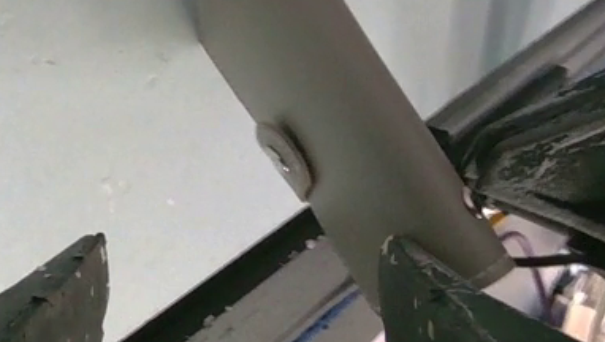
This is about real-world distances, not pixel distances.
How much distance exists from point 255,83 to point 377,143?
43mm

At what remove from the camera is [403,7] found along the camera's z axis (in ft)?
1.027

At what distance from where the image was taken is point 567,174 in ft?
0.537

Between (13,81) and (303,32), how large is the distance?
0.075 metres

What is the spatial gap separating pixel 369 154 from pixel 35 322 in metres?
0.091

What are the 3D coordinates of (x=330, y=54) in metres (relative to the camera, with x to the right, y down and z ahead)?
(0.006, -0.028, 0.163)

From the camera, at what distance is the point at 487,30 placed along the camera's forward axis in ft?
1.313

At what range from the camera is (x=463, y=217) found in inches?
6.53

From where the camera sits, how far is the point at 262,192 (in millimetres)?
278

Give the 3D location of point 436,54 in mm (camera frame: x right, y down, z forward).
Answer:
(69, -60, 359)

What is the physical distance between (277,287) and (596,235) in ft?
0.552

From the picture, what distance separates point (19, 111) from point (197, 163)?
0.077m

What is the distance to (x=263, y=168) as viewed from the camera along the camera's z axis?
273 millimetres

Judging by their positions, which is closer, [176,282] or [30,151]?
[30,151]

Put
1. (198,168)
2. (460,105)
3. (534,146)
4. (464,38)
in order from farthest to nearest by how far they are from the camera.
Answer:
(460,105)
(464,38)
(198,168)
(534,146)

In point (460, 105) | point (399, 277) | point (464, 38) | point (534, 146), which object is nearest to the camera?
point (399, 277)

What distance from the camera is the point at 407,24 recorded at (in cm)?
32.3

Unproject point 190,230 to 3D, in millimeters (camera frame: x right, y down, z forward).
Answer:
(-42, 22, 250)

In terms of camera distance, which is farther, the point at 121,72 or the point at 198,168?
the point at 198,168

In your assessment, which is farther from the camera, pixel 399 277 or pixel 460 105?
pixel 460 105

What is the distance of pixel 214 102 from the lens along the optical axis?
23.4cm

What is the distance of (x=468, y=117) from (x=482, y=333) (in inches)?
13.09

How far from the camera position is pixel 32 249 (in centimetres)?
19.4
